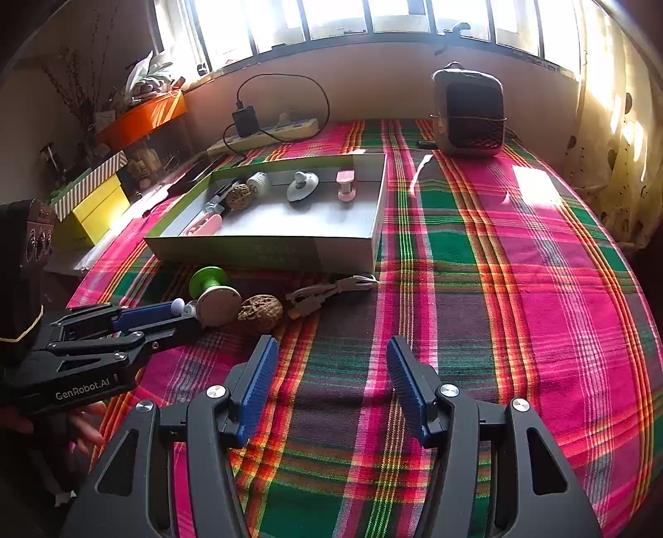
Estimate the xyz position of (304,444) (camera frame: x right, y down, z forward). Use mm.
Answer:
(-13, 88, 112)

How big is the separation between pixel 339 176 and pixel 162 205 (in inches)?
12.98

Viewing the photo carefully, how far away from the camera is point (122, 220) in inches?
16.09

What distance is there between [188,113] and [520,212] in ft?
2.606

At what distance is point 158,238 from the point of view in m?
0.214

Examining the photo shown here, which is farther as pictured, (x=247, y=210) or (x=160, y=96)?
(x=160, y=96)

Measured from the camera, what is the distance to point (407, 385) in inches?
3.31

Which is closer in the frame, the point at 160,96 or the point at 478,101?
the point at 478,101

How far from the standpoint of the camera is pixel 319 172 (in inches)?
11.07

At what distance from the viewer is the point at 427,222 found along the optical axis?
216 millimetres

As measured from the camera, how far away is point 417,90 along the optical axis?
0.427 meters

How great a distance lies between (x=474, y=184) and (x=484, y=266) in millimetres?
139

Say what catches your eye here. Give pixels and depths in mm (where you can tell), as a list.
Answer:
- charger (244, 121): 461 mm
- walnut (260, 313): 148 mm
- green-white spool (213, 291): 153 mm
- green-edged open box (265, 250): 187 mm
- coiled cable (331, 291)
- small heater (468, 113): 254 mm

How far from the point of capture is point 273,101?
506 mm

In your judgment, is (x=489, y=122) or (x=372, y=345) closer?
(x=372, y=345)

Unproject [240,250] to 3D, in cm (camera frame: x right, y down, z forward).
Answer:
(-7.0, -2.2, 19.3)

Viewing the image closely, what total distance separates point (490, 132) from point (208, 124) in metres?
0.681

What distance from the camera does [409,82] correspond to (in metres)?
0.418
